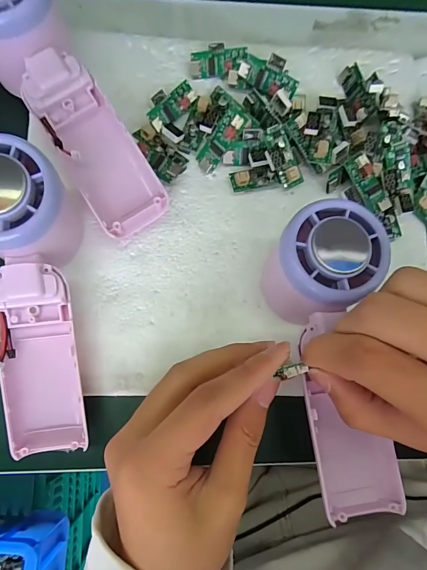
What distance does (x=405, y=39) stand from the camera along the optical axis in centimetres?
31.3

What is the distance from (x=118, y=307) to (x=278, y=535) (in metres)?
0.270

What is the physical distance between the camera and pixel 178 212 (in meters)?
0.246

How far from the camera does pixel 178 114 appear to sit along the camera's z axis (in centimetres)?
26.0

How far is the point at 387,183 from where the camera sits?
248 millimetres

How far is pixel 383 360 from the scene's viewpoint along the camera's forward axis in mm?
139

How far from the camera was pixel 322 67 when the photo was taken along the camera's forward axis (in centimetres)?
28.4

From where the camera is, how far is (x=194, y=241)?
24.1 cm

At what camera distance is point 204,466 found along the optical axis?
6.57 inches

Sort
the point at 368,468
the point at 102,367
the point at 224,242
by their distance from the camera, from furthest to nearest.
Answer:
the point at 224,242 → the point at 102,367 → the point at 368,468

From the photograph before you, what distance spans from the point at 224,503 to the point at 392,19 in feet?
1.214

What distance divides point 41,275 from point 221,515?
0.154 metres

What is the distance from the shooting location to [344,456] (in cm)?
18.8

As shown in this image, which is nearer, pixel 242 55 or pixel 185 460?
pixel 185 460

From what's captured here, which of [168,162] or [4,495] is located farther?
[4,495]

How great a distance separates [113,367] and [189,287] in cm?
7.0

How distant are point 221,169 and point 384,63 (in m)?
0.145

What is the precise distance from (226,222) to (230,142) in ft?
0.160

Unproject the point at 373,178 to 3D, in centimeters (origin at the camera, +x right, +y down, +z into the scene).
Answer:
(10.3, -6.5, 25.0)

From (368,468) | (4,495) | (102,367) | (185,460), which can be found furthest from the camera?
(4,495)

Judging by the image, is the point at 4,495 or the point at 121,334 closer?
the point at 121,334

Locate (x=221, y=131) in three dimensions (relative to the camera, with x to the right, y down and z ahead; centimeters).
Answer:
(0.4, -9.4, 24.8)

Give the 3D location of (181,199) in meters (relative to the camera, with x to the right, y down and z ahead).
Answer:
(-0.022, -0.054, 0.250)
